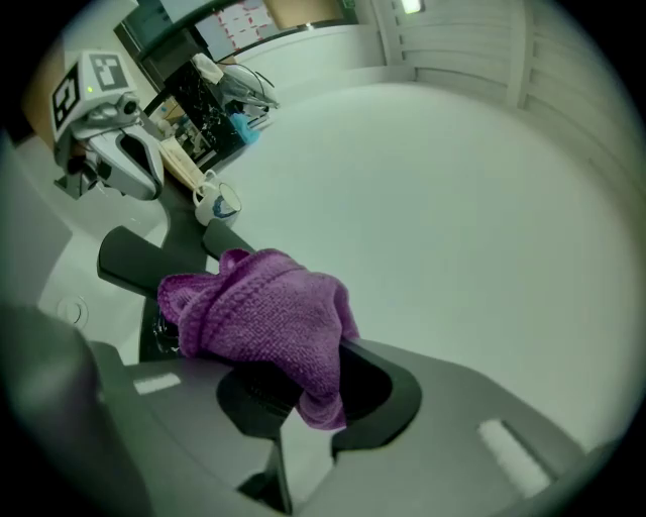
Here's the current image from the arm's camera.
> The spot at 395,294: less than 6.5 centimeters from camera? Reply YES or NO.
NO
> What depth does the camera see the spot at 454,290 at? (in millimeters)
137 millimeters.
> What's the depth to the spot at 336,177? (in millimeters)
I'd estimate 291 millimeters.
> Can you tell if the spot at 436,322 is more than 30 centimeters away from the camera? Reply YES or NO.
NO
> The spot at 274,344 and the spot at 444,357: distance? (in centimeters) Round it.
16 centimeters or so.
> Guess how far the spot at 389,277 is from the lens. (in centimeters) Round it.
Depth: 17 centimeters.
